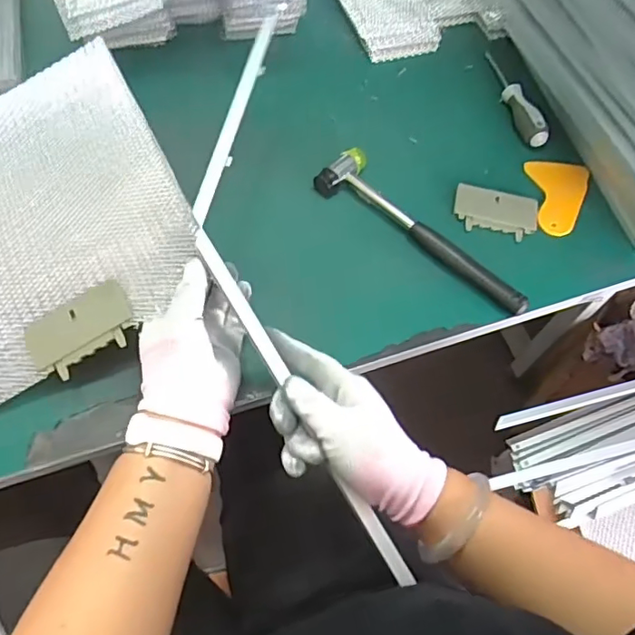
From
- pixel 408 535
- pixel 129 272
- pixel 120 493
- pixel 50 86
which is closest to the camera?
pixel 120 493

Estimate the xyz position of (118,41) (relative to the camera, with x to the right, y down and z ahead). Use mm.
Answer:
(-227, -314, 641)

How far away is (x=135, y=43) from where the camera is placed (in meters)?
0.654

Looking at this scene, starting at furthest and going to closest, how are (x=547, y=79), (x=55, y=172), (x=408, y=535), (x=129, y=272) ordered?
(x=547, y=79) → (x=55, y=172) → (x=129, y=272) → (x=408, y=535)

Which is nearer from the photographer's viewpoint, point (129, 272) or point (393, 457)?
point (393, 457)

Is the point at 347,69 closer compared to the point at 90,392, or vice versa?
the point at 90,392

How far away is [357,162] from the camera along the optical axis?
58.9cm

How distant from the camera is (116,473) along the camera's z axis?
382 mm

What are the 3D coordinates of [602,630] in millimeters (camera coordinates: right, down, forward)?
(189, 207, 373)

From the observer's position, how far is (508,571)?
0.402 meters

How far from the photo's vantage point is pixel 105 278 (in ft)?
1.540

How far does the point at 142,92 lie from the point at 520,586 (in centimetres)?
59.5

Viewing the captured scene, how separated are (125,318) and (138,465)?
5.00 inches

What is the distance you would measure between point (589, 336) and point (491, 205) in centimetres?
58.2

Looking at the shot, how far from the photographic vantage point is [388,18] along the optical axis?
2.277 ft

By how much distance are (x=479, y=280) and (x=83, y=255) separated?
357 millimetres

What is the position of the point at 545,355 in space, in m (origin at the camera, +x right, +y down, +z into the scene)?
(0.485, 0.080, 1.197)

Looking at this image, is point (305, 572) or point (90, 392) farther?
point (305, 572)

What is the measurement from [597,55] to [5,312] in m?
0.578

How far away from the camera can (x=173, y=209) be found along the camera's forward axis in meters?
0.476

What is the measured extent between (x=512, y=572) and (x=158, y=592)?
0.244 m

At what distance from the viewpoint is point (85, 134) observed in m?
0.525

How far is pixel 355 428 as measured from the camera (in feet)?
1.318
